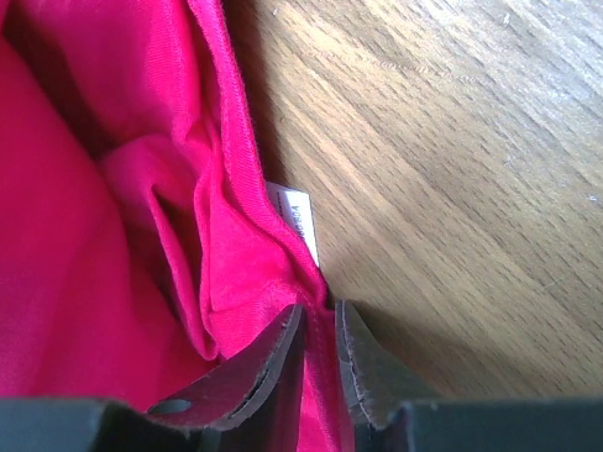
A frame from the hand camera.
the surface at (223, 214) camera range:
14.3 cm
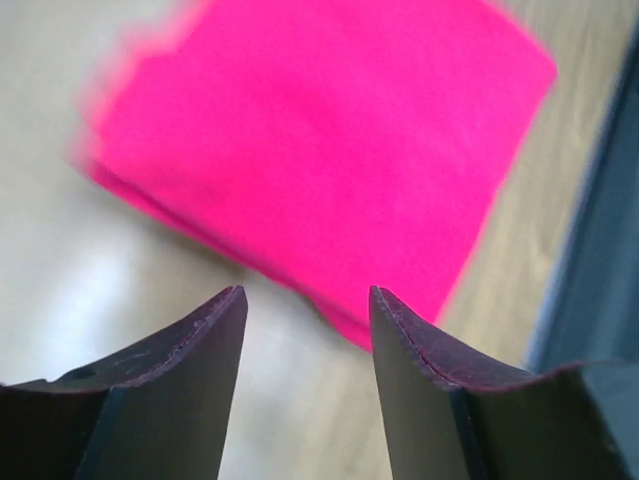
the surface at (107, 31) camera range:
23.2 cm
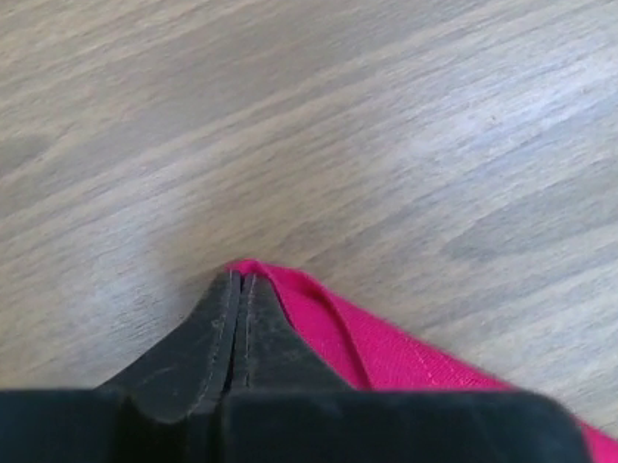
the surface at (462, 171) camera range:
15.5 cm
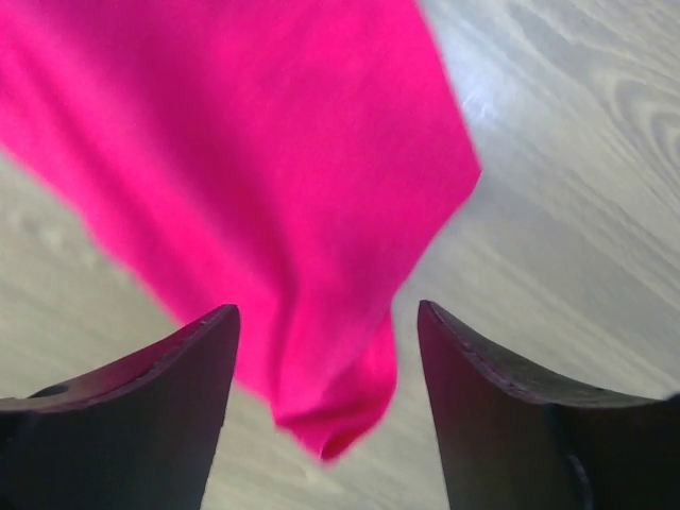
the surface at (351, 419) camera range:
24.8 cm
